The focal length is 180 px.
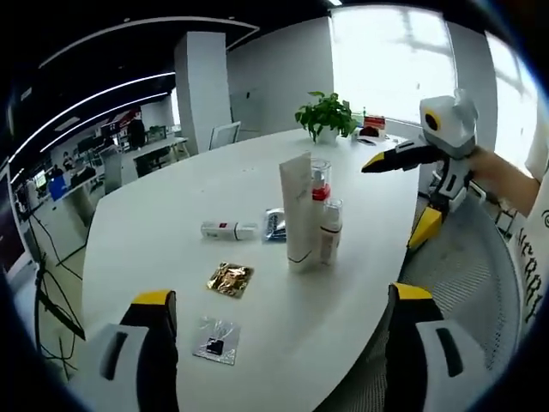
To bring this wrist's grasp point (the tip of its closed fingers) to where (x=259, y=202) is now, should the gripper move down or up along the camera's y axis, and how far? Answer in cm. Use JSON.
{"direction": "up", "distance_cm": 5.9}

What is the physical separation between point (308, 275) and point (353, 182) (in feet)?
1.320

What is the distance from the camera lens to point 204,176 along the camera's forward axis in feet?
2.331

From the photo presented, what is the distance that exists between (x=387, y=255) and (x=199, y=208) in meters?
0.486

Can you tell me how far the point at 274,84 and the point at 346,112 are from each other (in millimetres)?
2221

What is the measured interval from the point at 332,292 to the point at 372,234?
0.170 metres

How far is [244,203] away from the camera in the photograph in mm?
489

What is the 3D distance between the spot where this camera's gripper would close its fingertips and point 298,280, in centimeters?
16.8

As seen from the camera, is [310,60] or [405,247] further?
[310,60]

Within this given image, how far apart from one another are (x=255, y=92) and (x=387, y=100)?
7.387 feet

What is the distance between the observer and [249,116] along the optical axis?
317.8 cm

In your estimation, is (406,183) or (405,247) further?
(406,183)

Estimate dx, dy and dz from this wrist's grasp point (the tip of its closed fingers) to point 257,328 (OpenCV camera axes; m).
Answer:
(-0.026, 0.117, 0.080)

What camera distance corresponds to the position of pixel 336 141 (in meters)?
1.152

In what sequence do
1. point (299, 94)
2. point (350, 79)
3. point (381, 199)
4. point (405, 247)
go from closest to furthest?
1. point (405, 247)
2. point (381, 199)
3. point (350, 79)
4. point (299, 94)

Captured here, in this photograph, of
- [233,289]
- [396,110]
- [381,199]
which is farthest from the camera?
[396,110]

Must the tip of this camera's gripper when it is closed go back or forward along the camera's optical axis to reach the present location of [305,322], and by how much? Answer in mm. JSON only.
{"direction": "forward", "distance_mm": 85}

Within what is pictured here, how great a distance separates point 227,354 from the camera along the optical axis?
16.8 cm

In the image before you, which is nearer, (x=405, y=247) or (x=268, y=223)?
(x=405, y=247)

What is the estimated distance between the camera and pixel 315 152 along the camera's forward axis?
899 millimetres

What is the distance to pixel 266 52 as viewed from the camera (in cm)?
230.9

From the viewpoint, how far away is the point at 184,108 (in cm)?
232.4

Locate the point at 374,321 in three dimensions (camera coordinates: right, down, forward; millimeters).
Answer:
(135, 164, 190)

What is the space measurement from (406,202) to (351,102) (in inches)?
87.04

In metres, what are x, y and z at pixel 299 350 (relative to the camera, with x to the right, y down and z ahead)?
(0.027, 0.183, 0.173)

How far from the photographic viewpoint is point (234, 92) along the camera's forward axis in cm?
309.1

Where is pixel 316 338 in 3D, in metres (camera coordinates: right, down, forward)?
(0.049, 0.174, 0.186)
